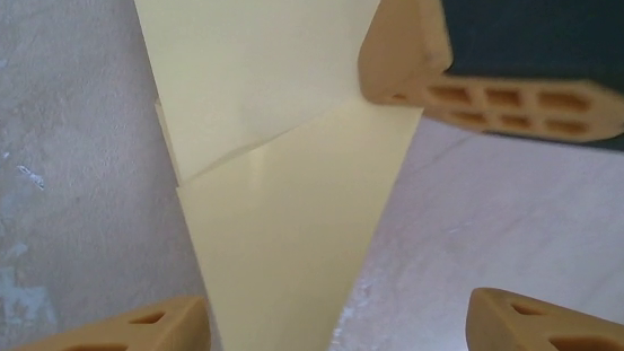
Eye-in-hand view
1. how far is the hand from the paper at (283, 217) at the finger tips
No need to be exact.
Approx. 42 millimeters.
